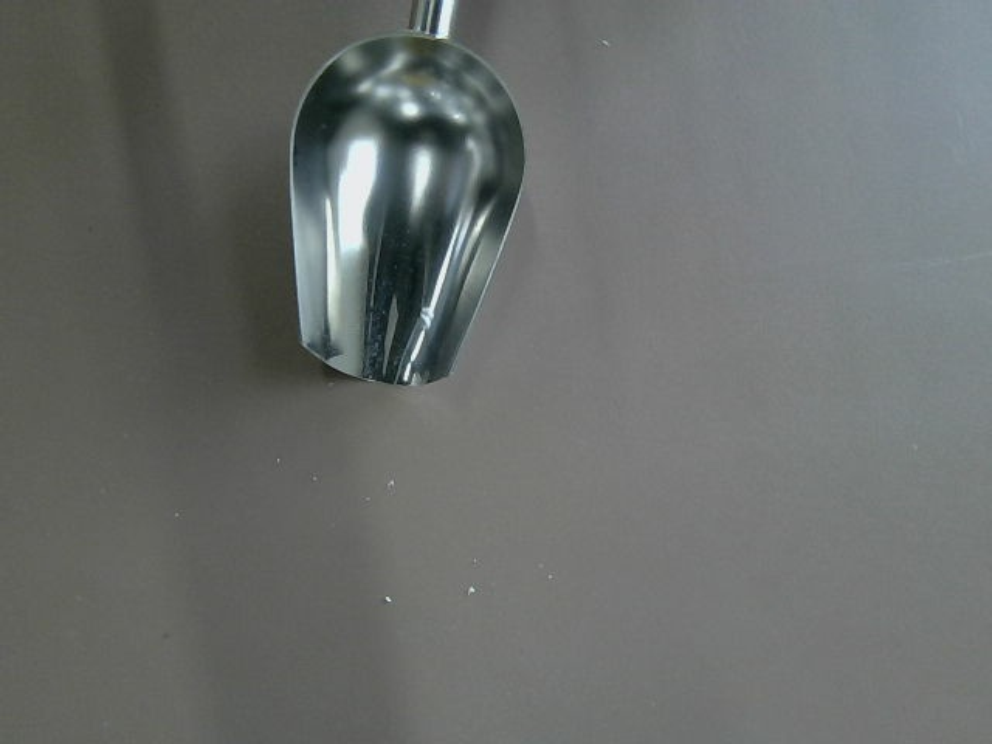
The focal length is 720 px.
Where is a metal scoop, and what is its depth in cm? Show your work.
Pixel: (408, 140)
Opposite edges: (407, 33), (407, 383)
Span in the image = 383 - 33 = 350 px
Actual span ≈ 14.3 cm
Distance = focal length * actual span / span in the image = 720 * 14.3 / 350 = 29.4 cm
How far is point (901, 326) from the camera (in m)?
0.337
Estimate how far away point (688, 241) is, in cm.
33.4
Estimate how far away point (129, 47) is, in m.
0.328
